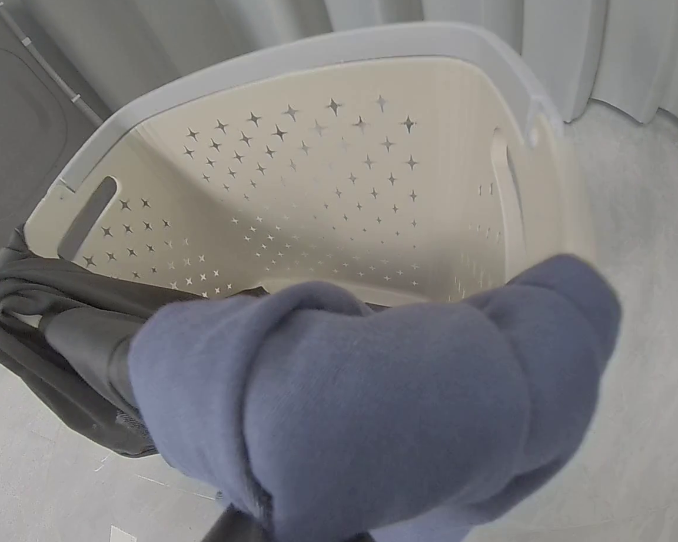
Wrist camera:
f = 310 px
Please estimate how far the point at (x=110, y=67) lies from the point at (x=212, y=155).
A: 0.341 m
B: 0.536 m
C: 0.217 m
B
What's the distance to the point at (x=440, y=270) from the camera position?
A: 0.554 m
B: 0.364 m
B
Determine the distance from the point at (x=171, y=263) to the point at (x=258, y=115).
A: 0.105 m
B: 0.223 m
B
Could you estimate how much farther the point at (x=110, y=67) is from the camera than the point at (x=258, y=115)?
A: 0.359 m
B: 0.521 m
C: 0.247 m
C
The point at (x=356, y=214) — depth?
A: 0.198 m
B: 0.347 m
B
